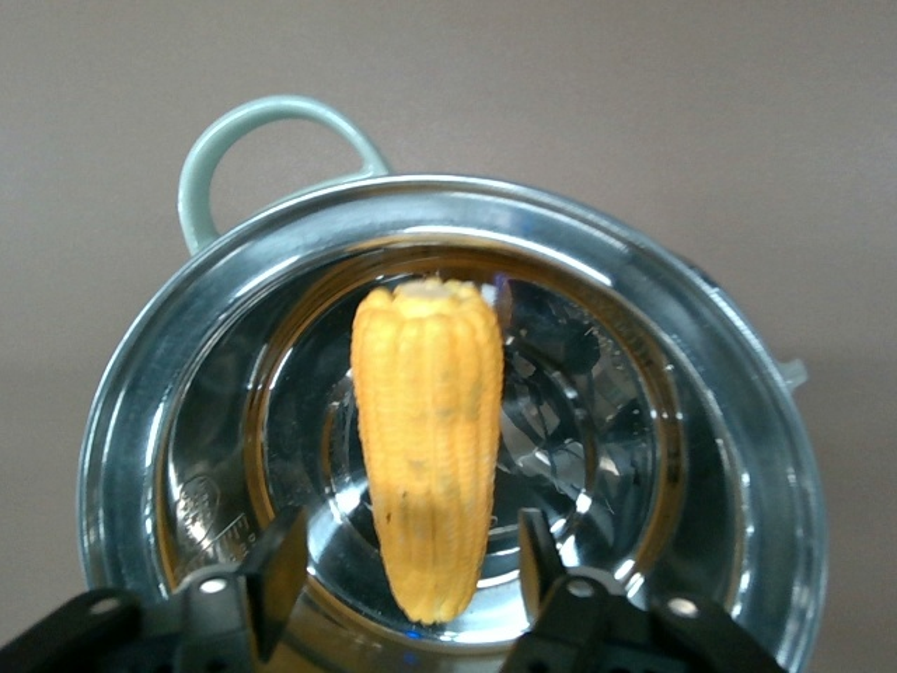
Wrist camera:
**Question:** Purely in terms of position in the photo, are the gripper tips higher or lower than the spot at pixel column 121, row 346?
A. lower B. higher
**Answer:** A.

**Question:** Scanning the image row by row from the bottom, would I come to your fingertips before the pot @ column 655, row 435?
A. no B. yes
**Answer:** B.

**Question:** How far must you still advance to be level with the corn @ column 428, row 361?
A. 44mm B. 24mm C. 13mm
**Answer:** C.

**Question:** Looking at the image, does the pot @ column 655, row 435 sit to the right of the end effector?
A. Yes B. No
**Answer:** A.

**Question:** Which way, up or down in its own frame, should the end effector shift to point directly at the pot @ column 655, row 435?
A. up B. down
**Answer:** A.

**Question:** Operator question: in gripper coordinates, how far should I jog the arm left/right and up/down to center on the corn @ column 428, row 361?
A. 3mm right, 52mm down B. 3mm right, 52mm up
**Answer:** B.

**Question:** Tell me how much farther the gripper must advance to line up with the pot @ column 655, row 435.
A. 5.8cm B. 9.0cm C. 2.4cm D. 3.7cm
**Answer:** D.

